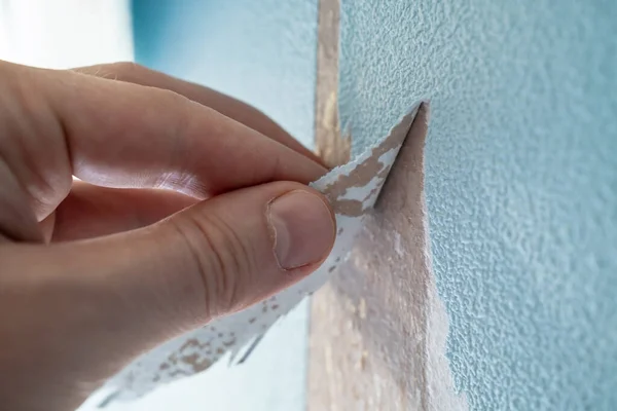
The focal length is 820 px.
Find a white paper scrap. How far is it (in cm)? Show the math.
Position in the image: (262, 315)
Edge pixels: (102, 405), (416, 109)
Apparent span = sqrt((416 - 102)**2 + (405 - 109)**2) = 432 px
Actual span ~ 9.5 cm
Distance = focal length * actual span / apparent span = 820 * 9.5 / 432 = 18.0 cm
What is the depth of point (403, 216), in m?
0.158
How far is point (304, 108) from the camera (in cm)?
20.4
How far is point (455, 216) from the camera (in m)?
0.140
